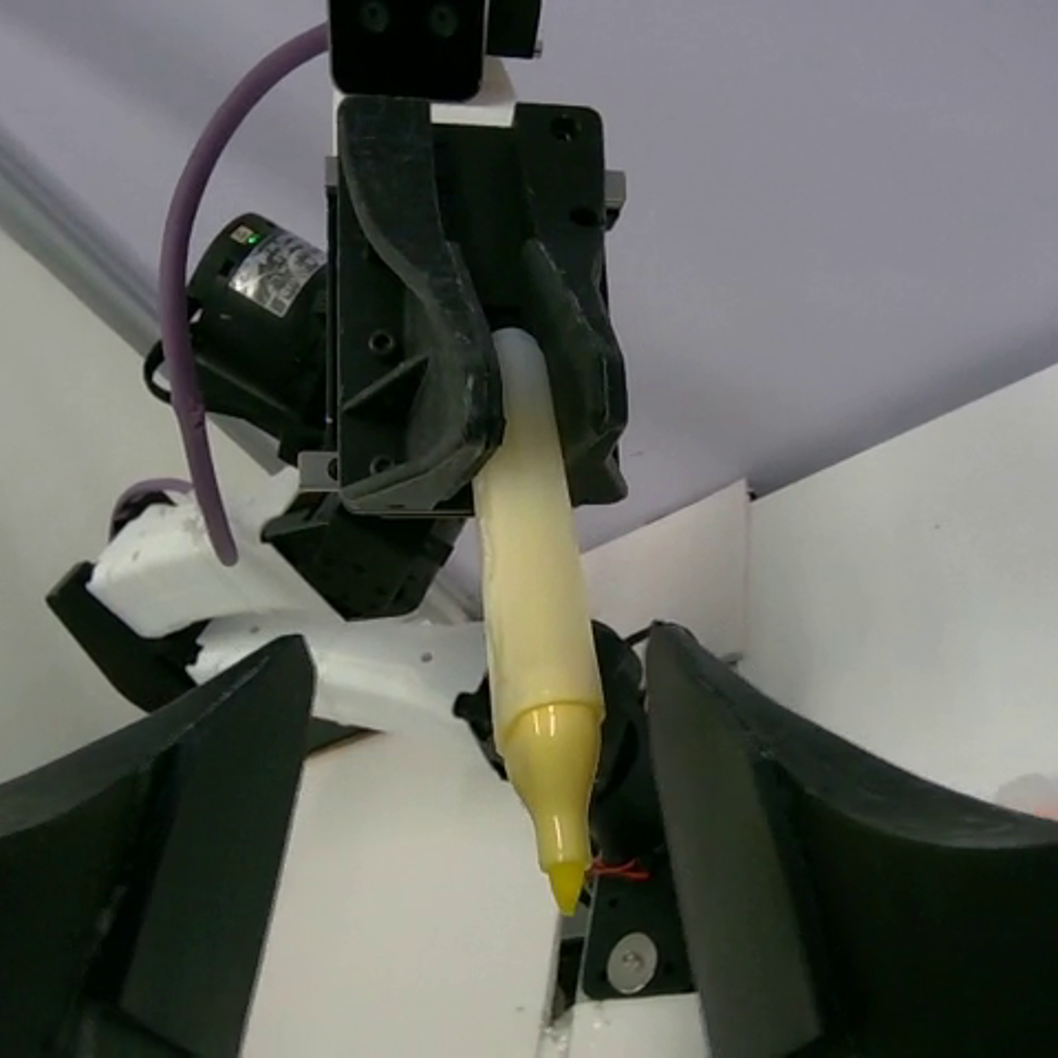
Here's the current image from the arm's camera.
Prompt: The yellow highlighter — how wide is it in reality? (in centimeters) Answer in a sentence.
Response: I'd say 1.6 cm.

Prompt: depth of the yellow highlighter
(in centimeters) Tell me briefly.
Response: Looks like 12.7 cm.

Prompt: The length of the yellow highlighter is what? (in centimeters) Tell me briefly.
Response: Roughly 9.7 cm.

